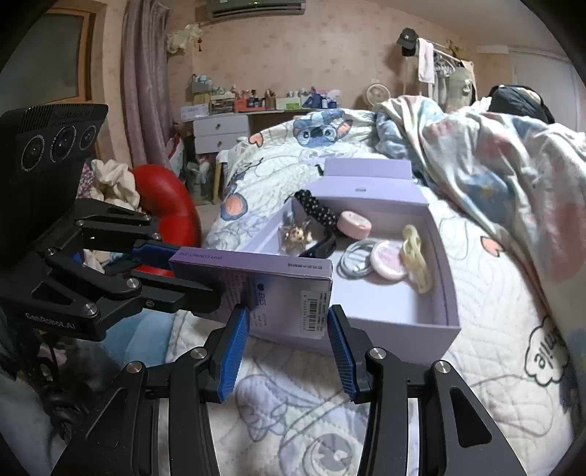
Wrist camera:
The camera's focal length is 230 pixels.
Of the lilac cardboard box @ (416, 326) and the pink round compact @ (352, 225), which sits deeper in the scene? The pink round compact.
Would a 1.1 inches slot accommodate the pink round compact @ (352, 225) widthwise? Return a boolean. False
